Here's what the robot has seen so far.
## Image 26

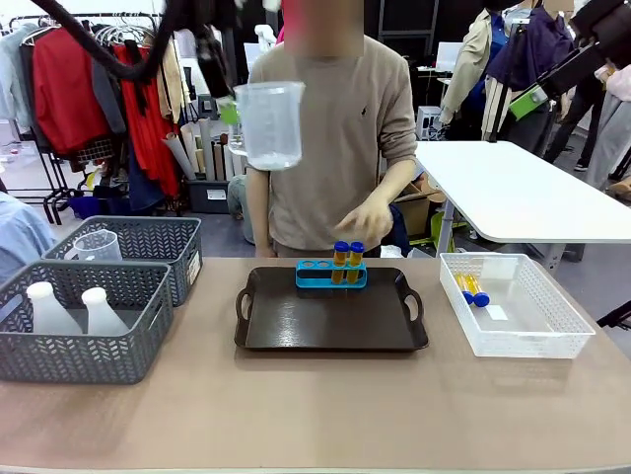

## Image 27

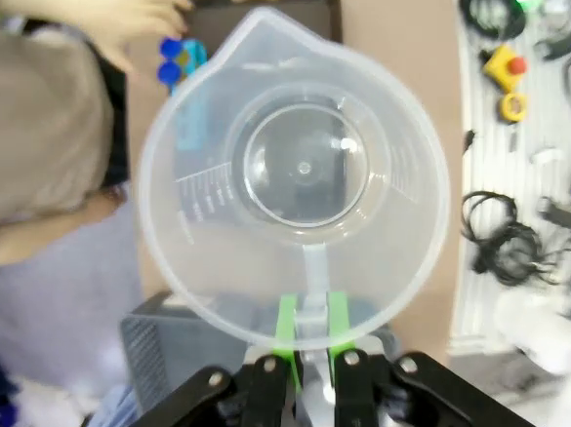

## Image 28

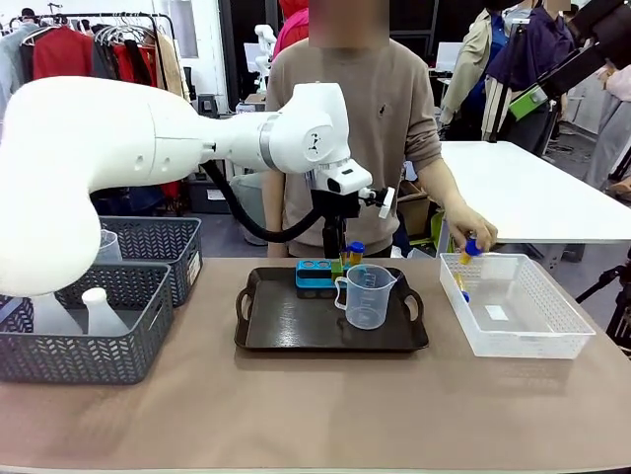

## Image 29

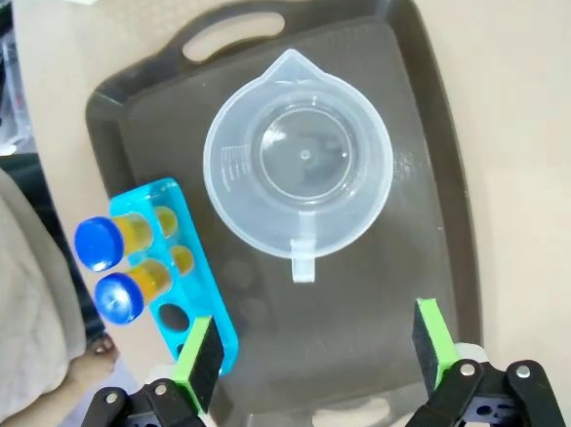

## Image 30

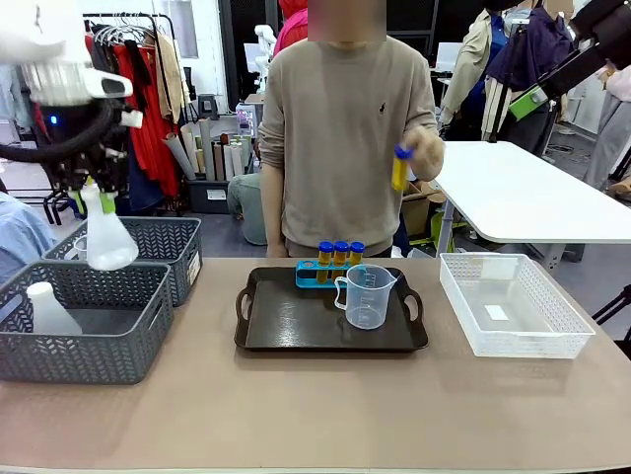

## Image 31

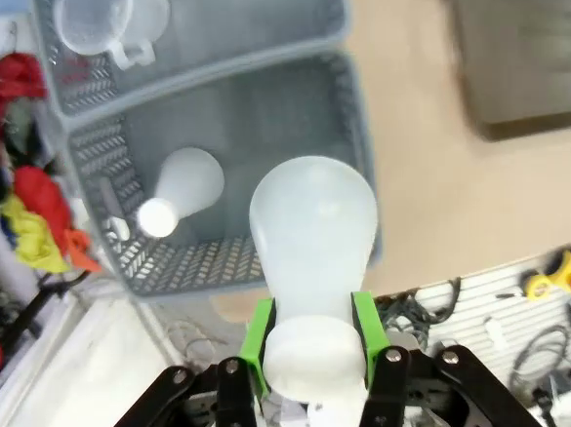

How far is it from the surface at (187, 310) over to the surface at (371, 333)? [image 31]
1.72 m.

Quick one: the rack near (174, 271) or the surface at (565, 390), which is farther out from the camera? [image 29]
The surface at (565, 390).

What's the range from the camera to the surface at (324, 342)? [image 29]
0.32 m.

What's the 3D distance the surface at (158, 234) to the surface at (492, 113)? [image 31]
0.43 m.

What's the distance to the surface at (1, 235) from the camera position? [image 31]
1.61 m.

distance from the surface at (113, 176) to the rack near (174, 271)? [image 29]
0.10 m.

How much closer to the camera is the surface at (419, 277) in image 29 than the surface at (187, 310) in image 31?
1.39 m.

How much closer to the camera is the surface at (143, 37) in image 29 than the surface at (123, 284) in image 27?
1.39 m.

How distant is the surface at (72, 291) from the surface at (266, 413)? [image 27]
2.04 m.

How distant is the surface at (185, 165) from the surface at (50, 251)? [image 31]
1.27 m.

